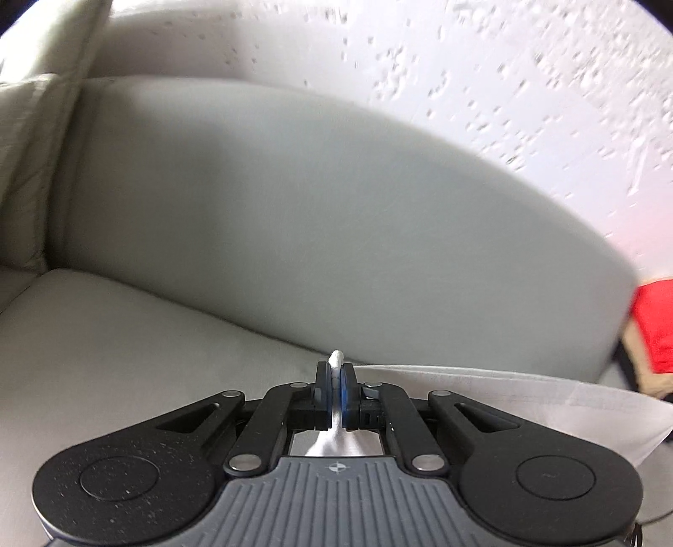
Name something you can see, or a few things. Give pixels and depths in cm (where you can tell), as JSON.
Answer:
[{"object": "white garment", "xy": [504, 400]}, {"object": "sofa cushion", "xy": [26, 168]}, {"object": "textured white wall", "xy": [463, 83], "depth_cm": 40.9}, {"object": "grey sofa seat", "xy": [126, 335], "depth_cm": 28.7}]

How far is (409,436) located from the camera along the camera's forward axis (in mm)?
74

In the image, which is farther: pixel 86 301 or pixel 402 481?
pixel 86 301

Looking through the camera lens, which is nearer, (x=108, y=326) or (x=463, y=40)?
(x=108, y=326)

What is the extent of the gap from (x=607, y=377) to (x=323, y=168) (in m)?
0.547

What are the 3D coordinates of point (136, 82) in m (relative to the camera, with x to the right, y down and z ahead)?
(-0.367, -0.387, 0.368)

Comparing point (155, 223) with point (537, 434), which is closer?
point (537, 434)

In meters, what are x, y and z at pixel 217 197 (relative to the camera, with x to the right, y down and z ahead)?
(-0.178, -0.146, 0.409)

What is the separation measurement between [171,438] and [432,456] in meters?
0.064

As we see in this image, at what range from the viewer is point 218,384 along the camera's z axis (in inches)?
11.21

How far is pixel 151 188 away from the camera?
1.322 ft

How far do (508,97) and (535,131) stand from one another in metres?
0.080

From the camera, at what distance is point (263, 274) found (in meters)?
0.428

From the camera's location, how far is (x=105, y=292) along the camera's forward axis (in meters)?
0.321

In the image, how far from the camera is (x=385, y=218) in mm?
415

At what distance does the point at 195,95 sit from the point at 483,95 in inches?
18.44

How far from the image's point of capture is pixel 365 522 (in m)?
0.047

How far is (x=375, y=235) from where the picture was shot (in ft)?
1.379
